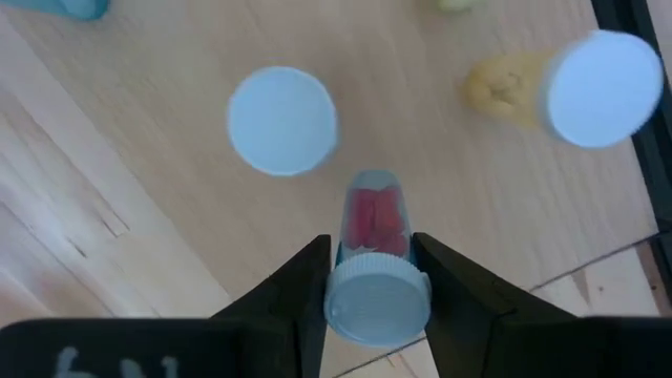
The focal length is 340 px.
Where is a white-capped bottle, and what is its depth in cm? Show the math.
Pixel: (284, 120)
Edge pixels: (227, 121), (337, 121)
Size in pixels = 337 - 227 = 110 px
Physical size ≈ 2.7 cm
Depth = focal length · physical size / size in pixels = 340 · 2.7 / 110 = 8.3 cm
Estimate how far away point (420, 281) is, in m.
0.080
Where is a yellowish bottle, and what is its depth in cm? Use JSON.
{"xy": [563, 86], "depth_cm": 7.8}
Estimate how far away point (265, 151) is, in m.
0.084
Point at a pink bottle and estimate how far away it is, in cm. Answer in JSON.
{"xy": [374, 227], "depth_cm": 10.3}
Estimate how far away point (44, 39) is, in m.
0.132
